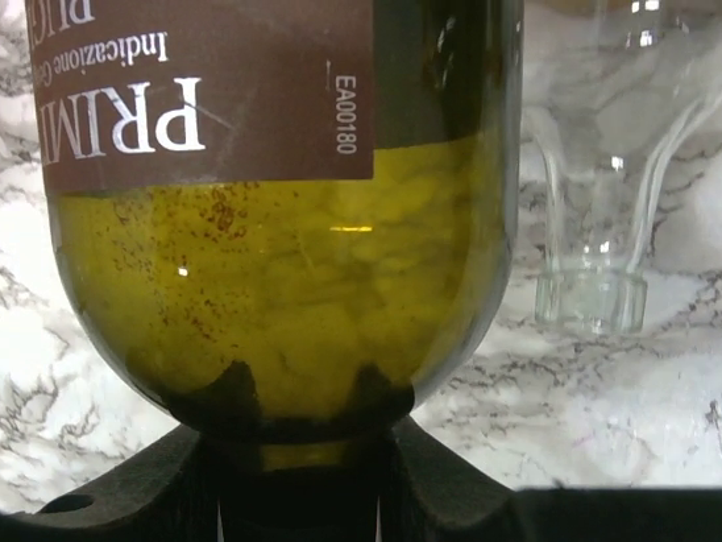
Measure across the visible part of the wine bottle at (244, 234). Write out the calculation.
Actual size ≈ 7.2 cm
Edges: (53, 234), (509, 234)
Size in the image = 509 − 53 = 456 px
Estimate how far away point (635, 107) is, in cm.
21.5
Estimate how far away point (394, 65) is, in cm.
7.2
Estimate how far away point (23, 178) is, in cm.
29.0
